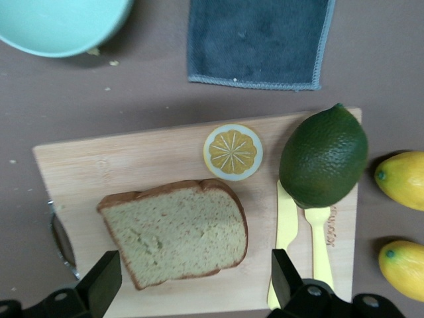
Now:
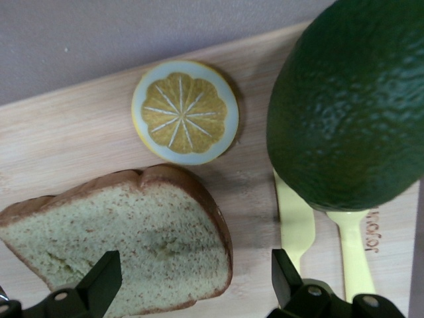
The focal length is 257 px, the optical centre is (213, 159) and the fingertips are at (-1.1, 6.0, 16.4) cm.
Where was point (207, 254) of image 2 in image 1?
[234, 236]
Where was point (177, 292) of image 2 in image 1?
[209, 262]
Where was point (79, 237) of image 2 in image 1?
[155, 219]
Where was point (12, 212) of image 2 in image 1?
[116, 199]
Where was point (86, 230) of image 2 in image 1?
[161, 214]
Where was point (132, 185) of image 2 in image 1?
[198, 188]
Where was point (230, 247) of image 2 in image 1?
[247, 233]
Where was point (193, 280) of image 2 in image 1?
[221, 254]
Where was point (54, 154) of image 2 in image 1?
[147, 165]
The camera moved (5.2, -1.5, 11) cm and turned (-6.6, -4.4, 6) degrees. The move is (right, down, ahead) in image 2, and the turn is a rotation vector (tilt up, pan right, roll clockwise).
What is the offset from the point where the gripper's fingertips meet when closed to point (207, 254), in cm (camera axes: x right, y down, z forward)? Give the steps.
In image 1: (234, 236)
Lens distortion: small
Without the rotation = (234, 236) rotated by (6.6, 4.4, -6) degrees = (259, 202)
Shift in x = 259 - 207 = 52 px
Pixels from centre = 259 - 213 = 46 px
Depth = (focal length · move right - pixels from centre · move ahead) / shift = (257 · 5.2 - 46 · 11) / 52 = (1336.4 - 506) / 52 = 830.4 / 52 = 16.0 cm
Right of the camera = (x - centre x) · depth / focal length = (207 - 213) · 16.0 / 257 = -0.4 cm
Down from the camera = (y - centre y) · depth / focal length = (254 - 159) · 16.0 / 257 = 5.9 cm
From the fingertips = (right, down, depth) - fingertips = (-0.4, 5.9, 16.0) - (-1.1, 6.0, 16.4) = (0.7, -0.1, -0.4) cm
Between the fingers? yes
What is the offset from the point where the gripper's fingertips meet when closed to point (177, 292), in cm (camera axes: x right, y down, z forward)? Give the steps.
In image 1: (209, 262)
Lens distortion: small
Without the rotation = (209, 262) rotated by (6.6, 4.4, -6) degrees = (237, 228)
Shift in y = 228 - 292 = -64 px
Pixels from centre = 228 - 159 = 69 px
Depth = (focal length · move down - pixels from centre · move ahead) / shift = (257 · (-1.5) - 69 · 11) / (-64) = (-385.5 - 759) / (-64) = -1144.5 / (-64) = 17.9 cm
Right of the camera = (x - centre x) · depth / focal length = (177 - 213) · 17.9 / 257 = -2.5 cm
Down from the camera = (y - centre y) · depth / focal length = (292 - 159) · 17.9 / 257 = 9.3 cm
From the fingertips = (right, down, depth) - fingertips = (-2.5, 9.3, 17.9) - (-1.1, 6.0, 16.4) = (-1.4, 3.3, 1.5) cm
Between the fingers? no
